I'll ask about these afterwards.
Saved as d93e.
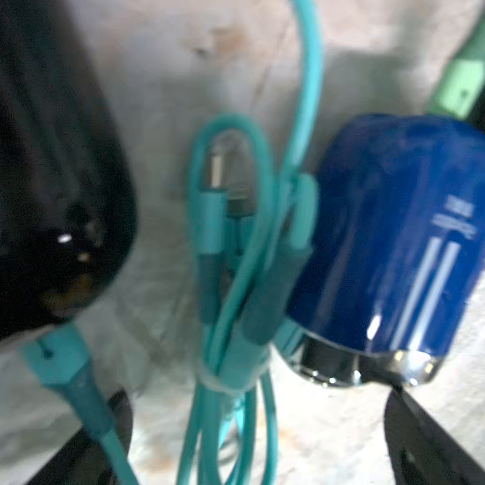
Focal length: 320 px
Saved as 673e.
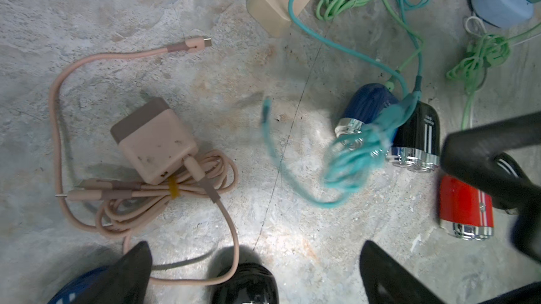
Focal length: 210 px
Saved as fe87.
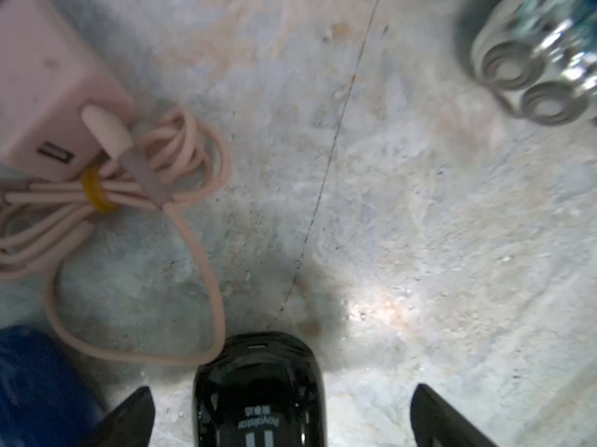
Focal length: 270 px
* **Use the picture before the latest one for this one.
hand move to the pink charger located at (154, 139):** Left: 0.07 m; up: 0.02 m; forward: 0.06 m.
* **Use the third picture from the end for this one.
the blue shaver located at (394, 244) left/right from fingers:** Right: 0.03 m.
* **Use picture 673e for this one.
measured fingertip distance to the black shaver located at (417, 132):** 0.21 m.
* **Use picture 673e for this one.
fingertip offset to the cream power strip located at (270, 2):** Right: 0.01 m; up: 0.10 m; forward: 0.15 m.
